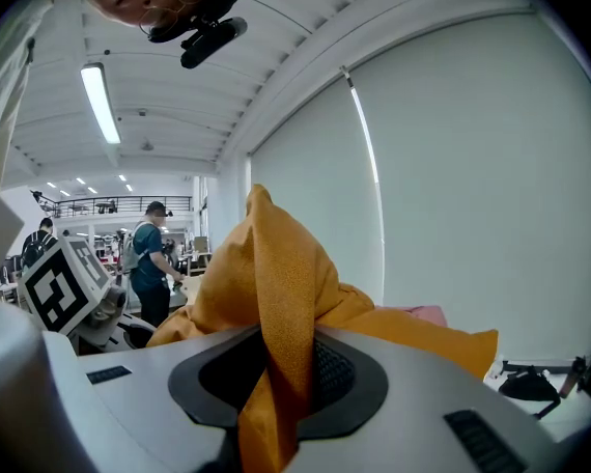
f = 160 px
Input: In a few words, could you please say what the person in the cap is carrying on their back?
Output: A backpack
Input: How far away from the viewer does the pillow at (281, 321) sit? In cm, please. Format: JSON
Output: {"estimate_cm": 8.3}
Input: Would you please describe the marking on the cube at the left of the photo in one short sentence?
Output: The cube has a black and white, square marker pattern on its face.
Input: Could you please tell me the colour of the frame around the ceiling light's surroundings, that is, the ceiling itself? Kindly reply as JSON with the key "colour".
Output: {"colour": "white"}
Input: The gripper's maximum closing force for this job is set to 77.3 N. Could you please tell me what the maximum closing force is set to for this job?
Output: The maximum closing force is set to 77.3 N.
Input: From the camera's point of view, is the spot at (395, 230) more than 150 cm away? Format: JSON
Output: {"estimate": false}
